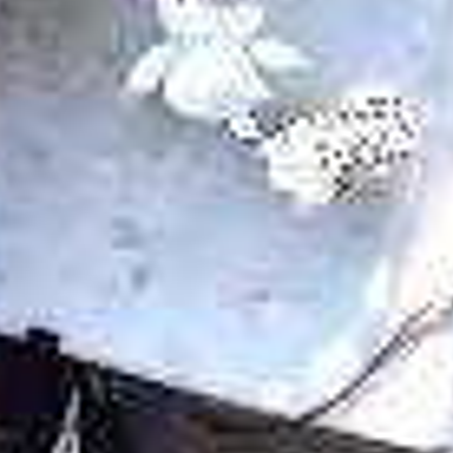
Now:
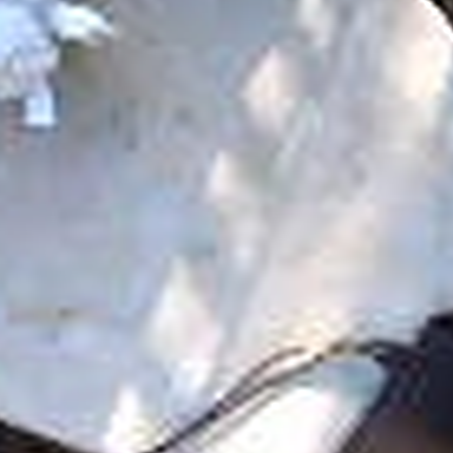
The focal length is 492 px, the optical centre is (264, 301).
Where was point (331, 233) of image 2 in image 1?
[452, 205]
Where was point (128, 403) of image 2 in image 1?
[308, 367]
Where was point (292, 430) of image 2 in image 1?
[429, 376]
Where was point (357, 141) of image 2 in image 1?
out of view
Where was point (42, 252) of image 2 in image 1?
[242, 244]
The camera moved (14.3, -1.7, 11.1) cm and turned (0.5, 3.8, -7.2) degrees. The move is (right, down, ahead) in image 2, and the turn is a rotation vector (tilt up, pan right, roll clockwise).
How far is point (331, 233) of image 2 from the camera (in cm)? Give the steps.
Match in image 1: (452, 205)
Lens distortion: too large to triangulate
Estimated depth ≈ 50.2 cm
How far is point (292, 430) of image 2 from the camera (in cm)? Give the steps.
Match in image 1: (429, 376)
Lens distortion: too large to triangulate
Estimated depth ≈ 57.6 cm
